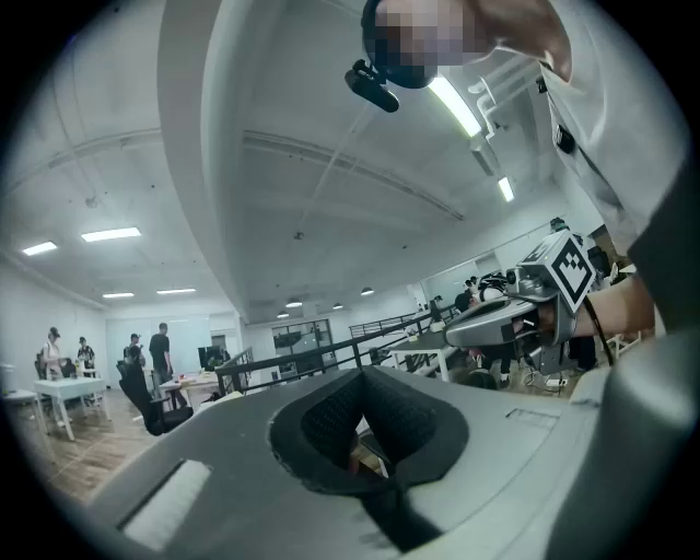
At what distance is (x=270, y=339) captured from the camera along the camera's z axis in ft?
21.923

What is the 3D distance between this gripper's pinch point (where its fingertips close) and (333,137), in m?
2.499

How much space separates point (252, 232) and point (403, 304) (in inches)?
243.67

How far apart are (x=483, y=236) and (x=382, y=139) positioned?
14.354 feet

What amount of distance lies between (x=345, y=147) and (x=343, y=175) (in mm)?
549

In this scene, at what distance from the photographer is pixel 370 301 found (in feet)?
25.102

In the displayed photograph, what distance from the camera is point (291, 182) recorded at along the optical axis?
2.335m

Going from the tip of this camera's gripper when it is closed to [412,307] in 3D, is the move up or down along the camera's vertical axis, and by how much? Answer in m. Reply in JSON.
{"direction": "down", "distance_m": 1.117}

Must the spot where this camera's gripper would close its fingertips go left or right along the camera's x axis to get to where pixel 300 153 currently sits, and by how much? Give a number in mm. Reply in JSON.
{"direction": "left", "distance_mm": 708}

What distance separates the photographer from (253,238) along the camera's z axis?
10.822ft

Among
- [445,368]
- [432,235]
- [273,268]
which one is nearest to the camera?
[445,368]

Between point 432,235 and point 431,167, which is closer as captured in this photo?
point 431,167

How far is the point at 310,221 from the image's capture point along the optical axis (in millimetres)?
3354

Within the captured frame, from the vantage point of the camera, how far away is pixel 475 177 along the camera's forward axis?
9.410 ft

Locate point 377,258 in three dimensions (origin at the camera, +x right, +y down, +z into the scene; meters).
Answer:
(0.834, -0.748, 5.595)

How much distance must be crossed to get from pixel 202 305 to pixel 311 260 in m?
4.144

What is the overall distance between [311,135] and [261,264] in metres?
3.618

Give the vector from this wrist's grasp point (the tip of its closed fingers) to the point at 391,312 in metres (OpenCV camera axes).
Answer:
(1.655, 1.363, 7.063)

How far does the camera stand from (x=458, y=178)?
9.532 feet

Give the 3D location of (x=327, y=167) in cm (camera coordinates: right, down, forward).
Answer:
(-35.6, -154.9, 200.4)

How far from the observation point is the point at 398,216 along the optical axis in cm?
395.5

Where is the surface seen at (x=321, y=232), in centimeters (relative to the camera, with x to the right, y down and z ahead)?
(-77.9, -115.5, 383.9)

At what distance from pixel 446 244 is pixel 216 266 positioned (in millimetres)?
6131

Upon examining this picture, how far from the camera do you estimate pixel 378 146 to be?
2.006 metres

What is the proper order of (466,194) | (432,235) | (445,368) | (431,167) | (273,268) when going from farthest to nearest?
(432,235), (273,268), (466,194), (431,167), (445,368)

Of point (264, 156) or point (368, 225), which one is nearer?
point (264, 156)

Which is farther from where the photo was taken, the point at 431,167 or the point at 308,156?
the point at 431,167
